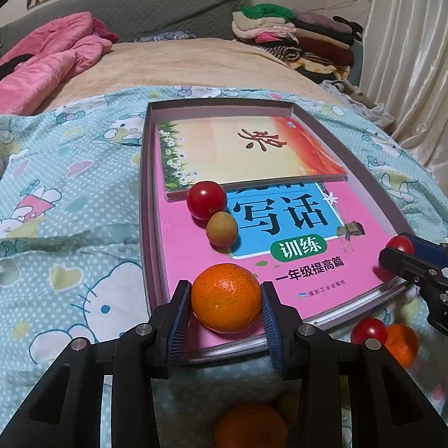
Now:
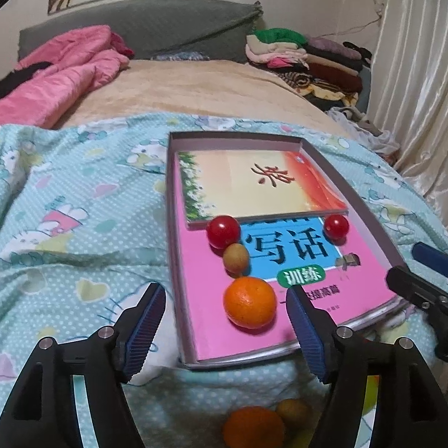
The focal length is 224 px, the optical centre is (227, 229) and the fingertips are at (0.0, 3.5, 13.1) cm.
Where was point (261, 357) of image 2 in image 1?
[254, 349]
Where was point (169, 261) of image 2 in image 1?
[140, 236]
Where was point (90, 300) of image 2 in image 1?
[63, 288]
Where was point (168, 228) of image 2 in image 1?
[143, 199]
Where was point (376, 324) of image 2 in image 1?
[395, 297]
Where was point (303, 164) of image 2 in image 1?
[296, 129]
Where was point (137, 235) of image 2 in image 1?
[110, 211]
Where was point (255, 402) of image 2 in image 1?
[251, 399]
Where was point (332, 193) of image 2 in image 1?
[329, 157]
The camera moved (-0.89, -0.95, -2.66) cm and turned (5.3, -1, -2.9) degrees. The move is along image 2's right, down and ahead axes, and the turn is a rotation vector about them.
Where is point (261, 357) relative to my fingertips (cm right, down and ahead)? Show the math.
Match in image 1: (254, 349)
Lens distortion: too large to triangulate
Estimated depth ≈ 11.8 cm
Right of the camera ≈ 2.1 cm
Down from the camera ≈ 7.7 cm
Offset = (right, down, depth) - fingertips = (2.1, 7.7, 11.8) - (0.0, 3.5, 13.1) = (2.1, 4.2, -1.3) cm
Between the fingers? no
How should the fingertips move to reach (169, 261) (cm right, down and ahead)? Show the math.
Match in image 1: (140, 236)
Lens distortion: small
Without the rotation = (140, 236) rotated by (-5.3, 1, 2.9) degrees = (143, 252)
Shift in x = 143 - 169 = -26 px
Pixels from centre = 143 - 227 = -84 px
Depth = (focal length * move right - pixels from centre * move ahead) / shift = (224 * (-0.89) - (-84) * (-2.66)) / (-26) = (-199.36 - 223.44) / (-26) = -422.8 / (-26) = 16.3 cm
Right of the camera ≈ -4.4 cm
Down from the camera ≈ 2.4 cm
Offset = (right, down, depth) - fingertips = (-4.4, 2.4, 16.3) - (0.0, 3.5, 13.1) = (-4.4, -1.1, 3.2) cm
Between the fingers? no
